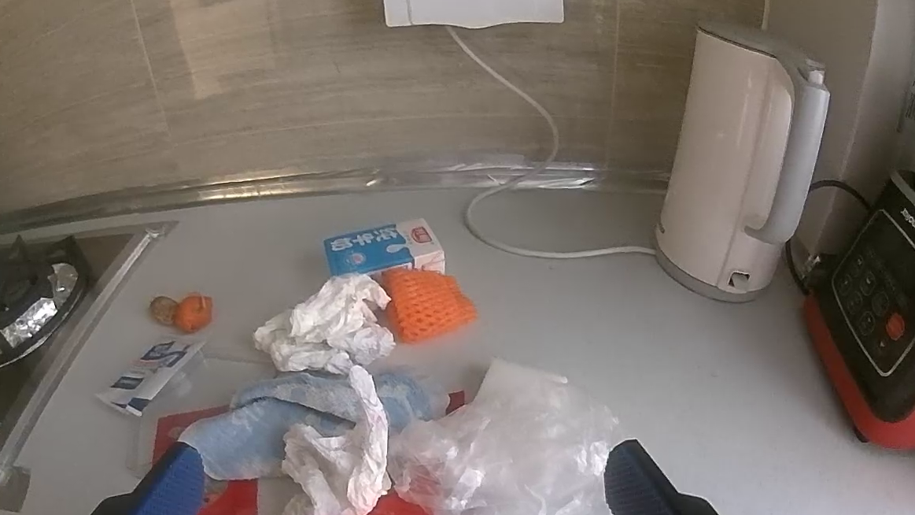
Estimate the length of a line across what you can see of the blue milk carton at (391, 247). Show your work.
Actual span ≈ 11.2 cm
Edges: (323, 250), (440, 245)
Span in the image = √((440 - 323)² + (250 - 245)²) = 117 px
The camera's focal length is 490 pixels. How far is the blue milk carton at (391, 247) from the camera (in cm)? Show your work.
Depth = focal length · actual span / span in the image = 490 · 11.2 / 117 = 46.9 cm
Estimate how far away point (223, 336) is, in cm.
45.0
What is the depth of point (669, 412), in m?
0.336
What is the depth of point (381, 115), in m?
0.566
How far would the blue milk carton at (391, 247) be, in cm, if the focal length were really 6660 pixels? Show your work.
Depth = focal length · actual span / span in the image = 6660 · 11.2 / 117 = 637.5 cm
